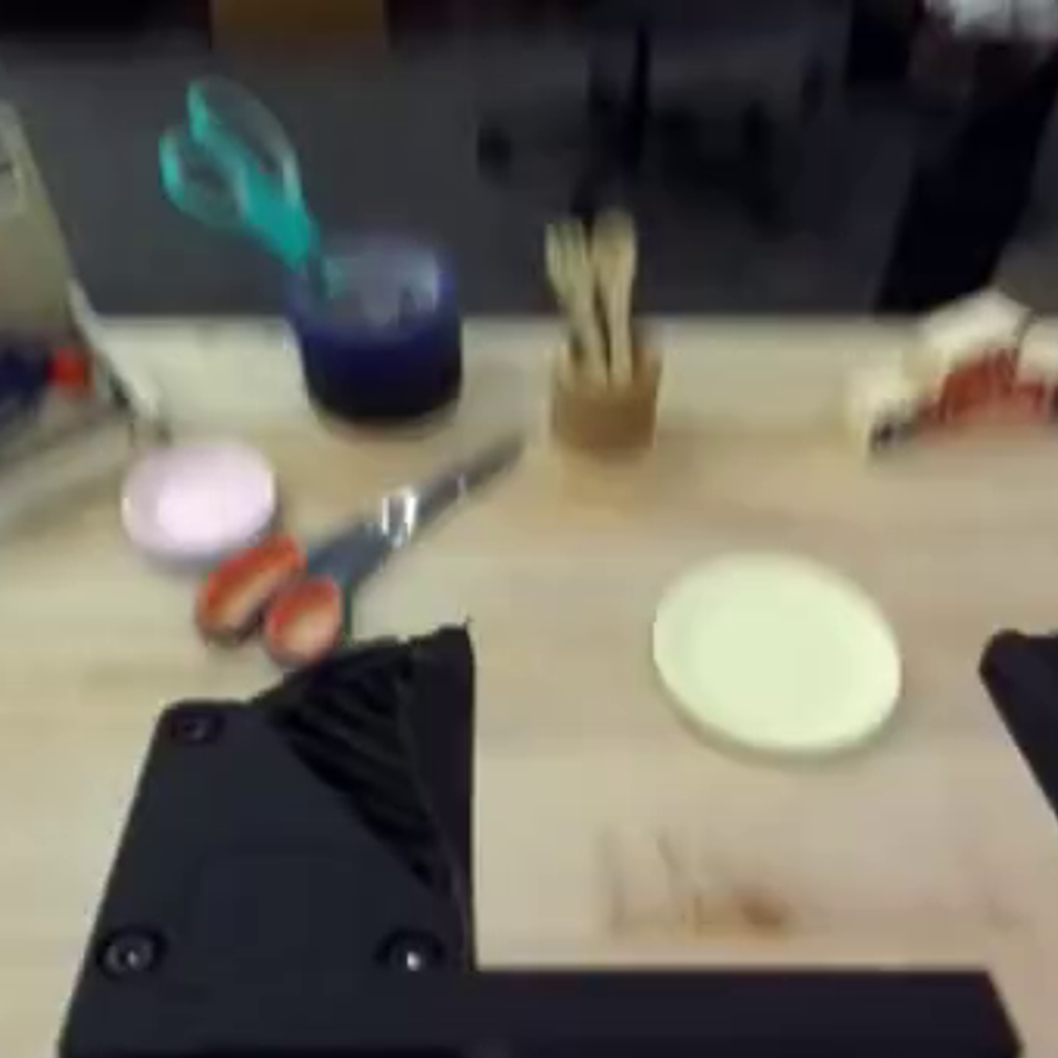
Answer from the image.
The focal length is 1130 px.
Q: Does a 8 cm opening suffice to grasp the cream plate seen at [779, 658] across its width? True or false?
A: false
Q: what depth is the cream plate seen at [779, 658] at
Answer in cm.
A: about 54.1 cm
